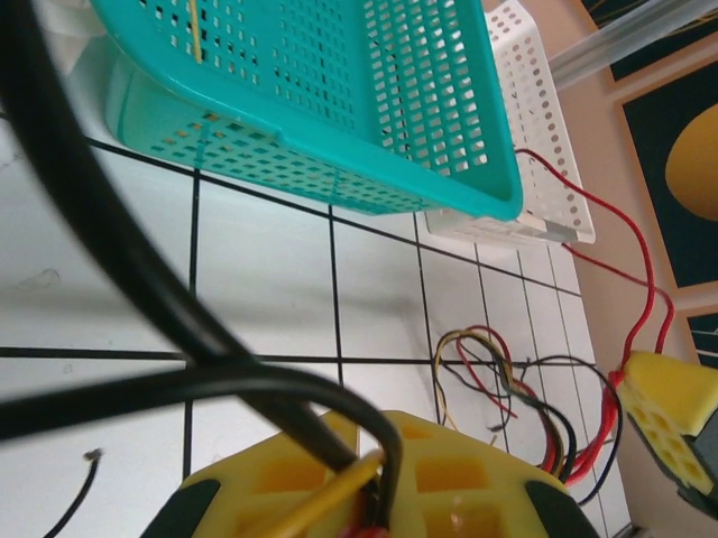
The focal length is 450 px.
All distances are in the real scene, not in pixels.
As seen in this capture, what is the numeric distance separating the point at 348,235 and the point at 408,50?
167 mm

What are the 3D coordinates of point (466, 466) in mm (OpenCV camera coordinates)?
(17, 31, 71)

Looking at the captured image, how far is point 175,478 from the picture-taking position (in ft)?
0.65

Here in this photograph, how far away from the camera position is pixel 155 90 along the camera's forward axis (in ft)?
0.52

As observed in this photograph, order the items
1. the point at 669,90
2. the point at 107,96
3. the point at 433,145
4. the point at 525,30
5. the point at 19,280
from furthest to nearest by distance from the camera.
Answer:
the point at 669,90 > the point at 525,30 > the point at 433,145 > the point at 107,96 > the point at 19,280

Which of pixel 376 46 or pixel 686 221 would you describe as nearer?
pixel 376 46

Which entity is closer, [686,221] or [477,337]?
[477,337]

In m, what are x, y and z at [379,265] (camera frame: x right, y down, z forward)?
(0.017, -0.005, 0.339)

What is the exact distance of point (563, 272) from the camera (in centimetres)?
62.2

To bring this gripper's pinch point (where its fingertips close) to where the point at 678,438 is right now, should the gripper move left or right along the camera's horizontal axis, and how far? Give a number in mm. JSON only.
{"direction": "right", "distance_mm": 142}

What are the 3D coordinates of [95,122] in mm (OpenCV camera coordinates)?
(-127, -72, 214)

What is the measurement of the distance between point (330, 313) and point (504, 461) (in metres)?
0.23

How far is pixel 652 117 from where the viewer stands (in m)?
0.68

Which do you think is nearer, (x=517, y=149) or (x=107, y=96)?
(x=107, y=96)

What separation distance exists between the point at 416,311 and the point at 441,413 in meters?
0.08

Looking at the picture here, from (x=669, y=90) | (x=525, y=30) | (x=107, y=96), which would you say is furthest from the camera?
(x=669, y=90)

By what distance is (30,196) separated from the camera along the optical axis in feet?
0.61

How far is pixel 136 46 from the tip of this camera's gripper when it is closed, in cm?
11.9

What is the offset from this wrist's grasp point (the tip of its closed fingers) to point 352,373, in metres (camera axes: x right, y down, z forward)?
(-0.004, 0.033, 0.197)

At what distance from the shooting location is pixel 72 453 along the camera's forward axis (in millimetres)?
174

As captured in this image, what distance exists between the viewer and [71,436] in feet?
0.57

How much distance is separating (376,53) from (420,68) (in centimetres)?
5.0

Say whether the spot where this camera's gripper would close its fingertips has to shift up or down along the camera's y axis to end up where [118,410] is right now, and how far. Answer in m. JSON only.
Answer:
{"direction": "up", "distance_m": 0.021}

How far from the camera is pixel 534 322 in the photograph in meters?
0.51

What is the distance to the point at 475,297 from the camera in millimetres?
429

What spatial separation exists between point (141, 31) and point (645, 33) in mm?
815

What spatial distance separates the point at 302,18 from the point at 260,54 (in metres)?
0.07
